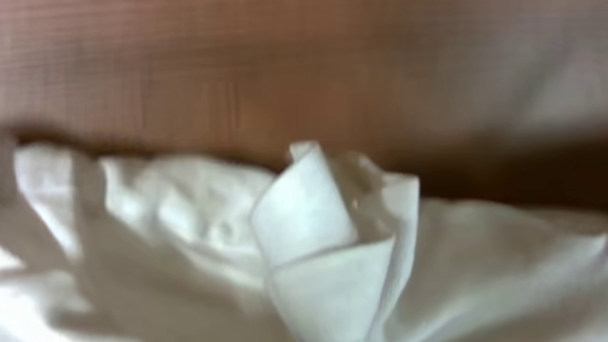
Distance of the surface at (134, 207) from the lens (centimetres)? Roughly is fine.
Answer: ~20 cm.
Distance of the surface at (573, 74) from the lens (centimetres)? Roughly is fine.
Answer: ~22 cm.
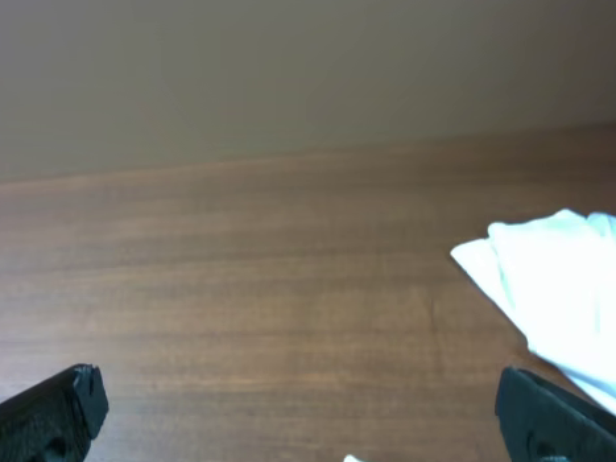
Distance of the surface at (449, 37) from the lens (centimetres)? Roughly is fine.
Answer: ~52 cm.
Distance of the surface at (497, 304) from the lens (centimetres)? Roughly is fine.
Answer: ~35 cm.
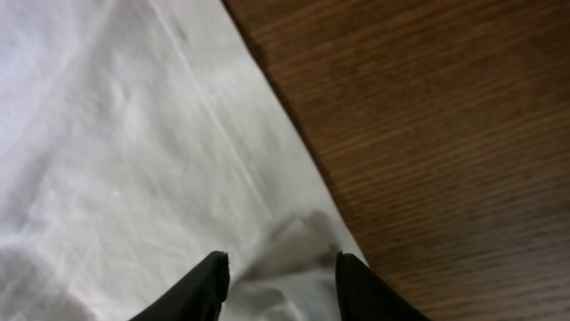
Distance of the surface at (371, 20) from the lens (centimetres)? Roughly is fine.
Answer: ~10 cm.
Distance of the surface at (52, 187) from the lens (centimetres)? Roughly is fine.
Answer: ~13 cm.
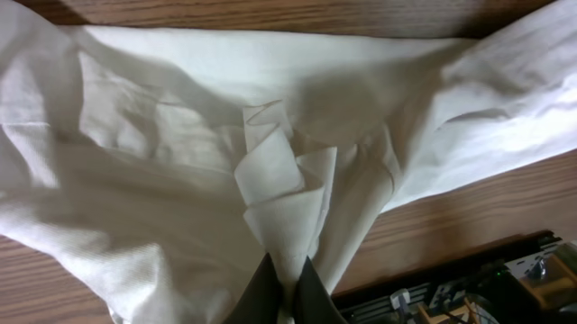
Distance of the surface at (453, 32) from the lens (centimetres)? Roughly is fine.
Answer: ~22 cm.
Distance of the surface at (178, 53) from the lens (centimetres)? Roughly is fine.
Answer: ~18 cm.
